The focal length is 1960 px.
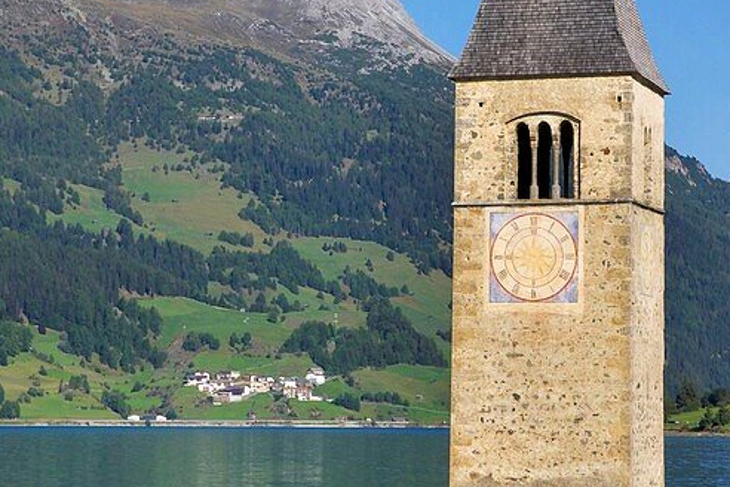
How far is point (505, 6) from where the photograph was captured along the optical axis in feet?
177

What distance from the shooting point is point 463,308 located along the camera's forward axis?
52.5 m

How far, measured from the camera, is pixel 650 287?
53.9 metres

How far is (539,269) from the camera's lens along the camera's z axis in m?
52.1

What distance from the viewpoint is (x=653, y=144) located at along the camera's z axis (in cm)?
5578

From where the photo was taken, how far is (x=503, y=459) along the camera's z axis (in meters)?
52.1

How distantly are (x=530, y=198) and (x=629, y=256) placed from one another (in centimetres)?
322

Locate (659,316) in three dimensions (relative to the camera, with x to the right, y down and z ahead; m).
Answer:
(8.30, 2.08, 54.93)

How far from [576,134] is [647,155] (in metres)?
3.40

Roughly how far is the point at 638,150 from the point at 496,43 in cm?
486

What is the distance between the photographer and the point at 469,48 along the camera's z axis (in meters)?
53.5

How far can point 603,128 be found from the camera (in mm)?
52023

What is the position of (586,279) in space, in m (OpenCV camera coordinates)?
(5.87, 0.97, 51.69)

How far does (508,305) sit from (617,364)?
3363 millimetres

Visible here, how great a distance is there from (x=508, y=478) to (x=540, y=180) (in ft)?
26.4

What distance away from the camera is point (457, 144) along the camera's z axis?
5294 cm

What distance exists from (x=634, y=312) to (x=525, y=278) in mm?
3043

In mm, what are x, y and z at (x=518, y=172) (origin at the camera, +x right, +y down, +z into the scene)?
(4155, -1906, 52901)
